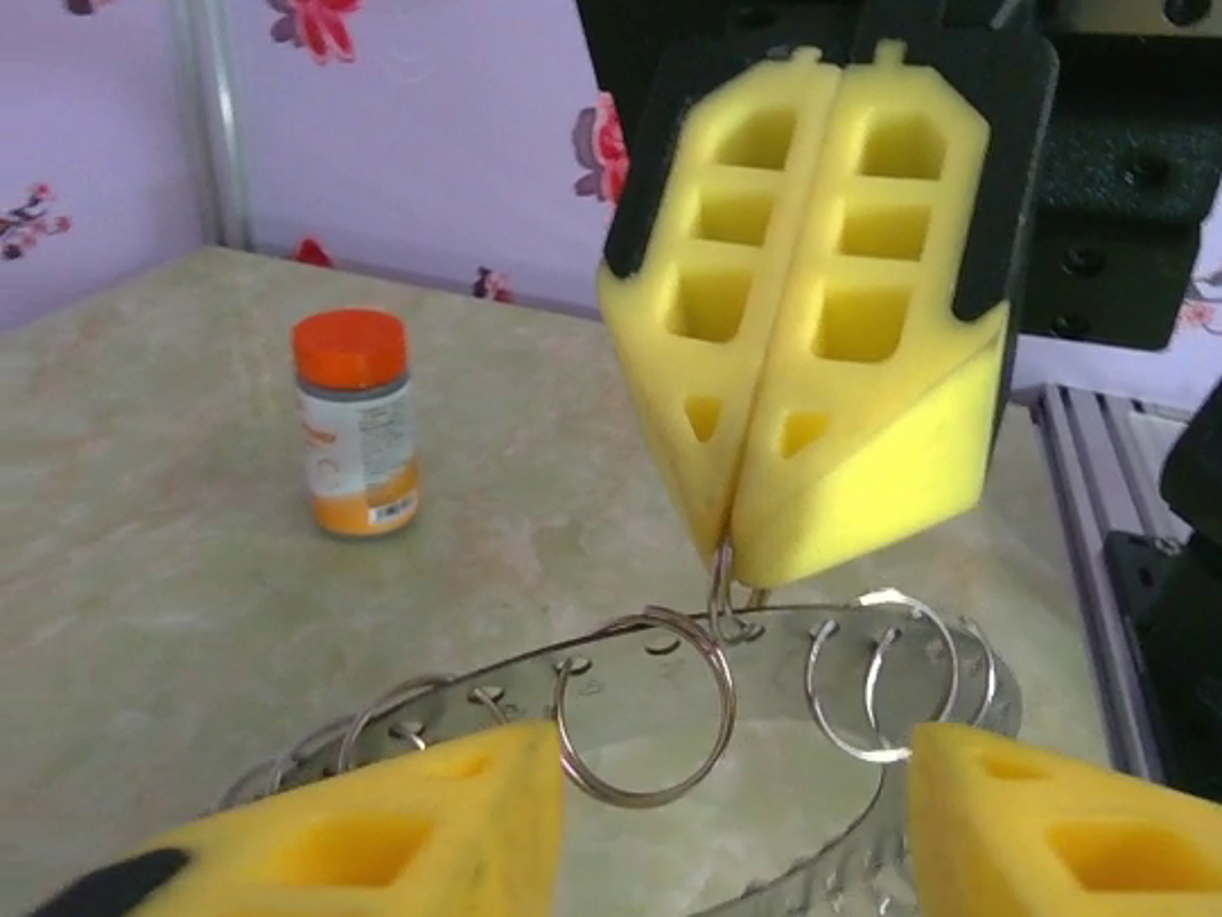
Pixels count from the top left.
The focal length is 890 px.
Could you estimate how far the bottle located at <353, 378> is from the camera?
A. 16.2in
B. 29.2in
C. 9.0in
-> A
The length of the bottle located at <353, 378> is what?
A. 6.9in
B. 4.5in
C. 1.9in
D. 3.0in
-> B
